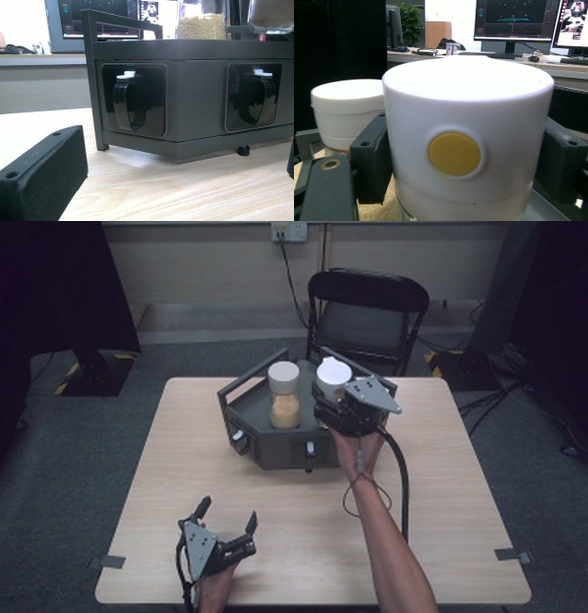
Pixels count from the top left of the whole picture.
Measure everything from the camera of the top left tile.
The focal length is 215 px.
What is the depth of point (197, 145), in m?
0.293
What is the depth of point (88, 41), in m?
0.301
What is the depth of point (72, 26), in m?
1.718
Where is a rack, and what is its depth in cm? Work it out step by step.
Pixel: (194, 99)
Edges: (181, 160), (199, 39)
Size in the image = √((199 − 181)² + (160 − 39)²) = 122 px
Real size ≈ 15.6 cm
Depth = focal length × real size / size in the image = 215 × 15.6 / 122 = 27.5 cm
